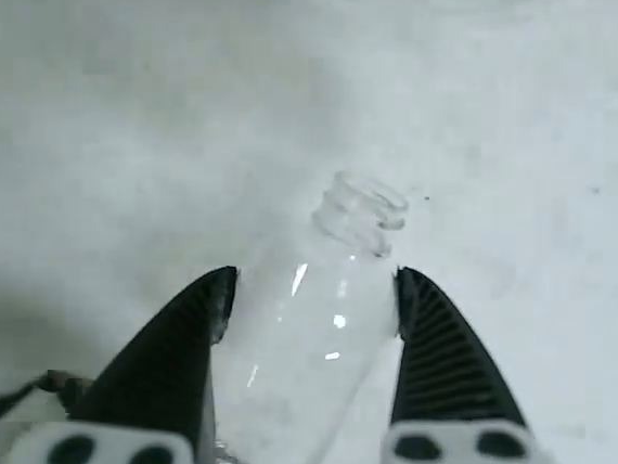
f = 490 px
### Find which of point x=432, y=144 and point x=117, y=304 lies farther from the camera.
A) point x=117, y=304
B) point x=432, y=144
A) point x=117, y=304

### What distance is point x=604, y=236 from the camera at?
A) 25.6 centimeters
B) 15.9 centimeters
B) 15.9 centimeters

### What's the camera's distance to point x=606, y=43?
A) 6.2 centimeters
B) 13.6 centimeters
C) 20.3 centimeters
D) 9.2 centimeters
B) 13.6 centimeters

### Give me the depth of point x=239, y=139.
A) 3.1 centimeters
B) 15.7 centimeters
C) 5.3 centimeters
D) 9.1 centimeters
B) 15.7 centimeters

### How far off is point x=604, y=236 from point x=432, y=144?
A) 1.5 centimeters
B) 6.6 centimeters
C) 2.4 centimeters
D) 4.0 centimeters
B) 6.6 centimeters

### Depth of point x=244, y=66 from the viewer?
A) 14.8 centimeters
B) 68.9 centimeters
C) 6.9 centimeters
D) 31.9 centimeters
A) 14.8 centimeters

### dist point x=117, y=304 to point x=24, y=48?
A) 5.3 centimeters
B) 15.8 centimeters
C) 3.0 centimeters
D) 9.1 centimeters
D) 9.1 centimeters

